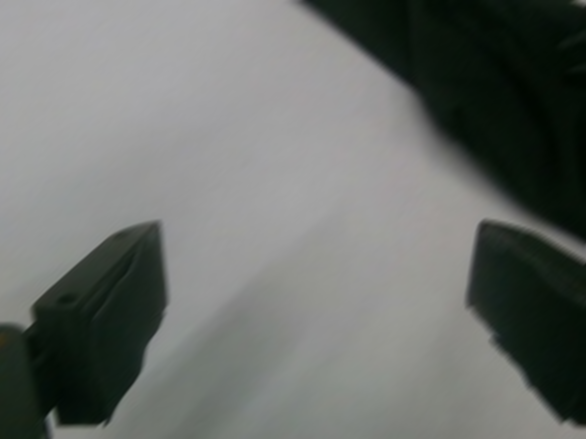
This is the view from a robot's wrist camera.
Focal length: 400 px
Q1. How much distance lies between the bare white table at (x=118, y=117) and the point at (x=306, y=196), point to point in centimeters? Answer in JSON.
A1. {"estimate_cm": 9.6}

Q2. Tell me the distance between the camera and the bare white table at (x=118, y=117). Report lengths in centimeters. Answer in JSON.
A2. {"estimate_cm": 18.4}

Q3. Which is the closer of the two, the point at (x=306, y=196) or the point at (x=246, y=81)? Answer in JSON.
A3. {"estimate": "point at (x=306, y=196)"}

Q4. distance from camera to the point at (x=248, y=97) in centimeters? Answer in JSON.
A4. {"estimate_cm": 20.6}

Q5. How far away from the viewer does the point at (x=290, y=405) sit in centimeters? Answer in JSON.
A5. {"estimate_cm": 12.9}

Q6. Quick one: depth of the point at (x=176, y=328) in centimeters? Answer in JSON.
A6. {"estimate_cm": 13.6}

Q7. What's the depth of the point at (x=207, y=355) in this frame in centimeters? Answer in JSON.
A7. {"estimate_cm": 13.3}

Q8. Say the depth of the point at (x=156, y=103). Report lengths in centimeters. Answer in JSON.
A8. {"estimate_cm": 19.3}

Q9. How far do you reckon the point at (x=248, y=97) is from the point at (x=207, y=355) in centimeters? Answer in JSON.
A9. {"estimate_cm": 13.1}

